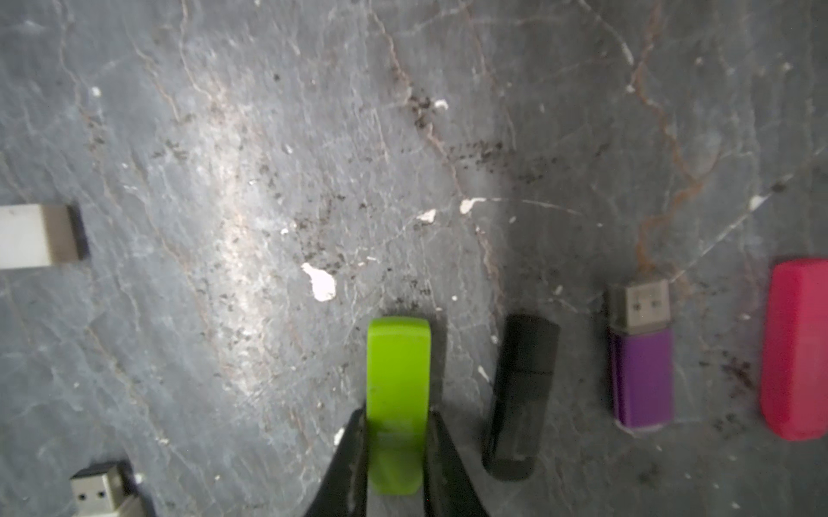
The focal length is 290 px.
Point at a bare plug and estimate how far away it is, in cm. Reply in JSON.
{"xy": [643, 375], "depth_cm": 9.3}
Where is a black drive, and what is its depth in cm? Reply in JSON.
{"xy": [521, 390], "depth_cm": 9.1}
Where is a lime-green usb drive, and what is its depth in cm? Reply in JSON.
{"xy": [398, 380], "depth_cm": 8.6}
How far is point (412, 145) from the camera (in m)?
0.087
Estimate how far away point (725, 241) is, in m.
0.096
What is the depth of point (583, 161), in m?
0.090
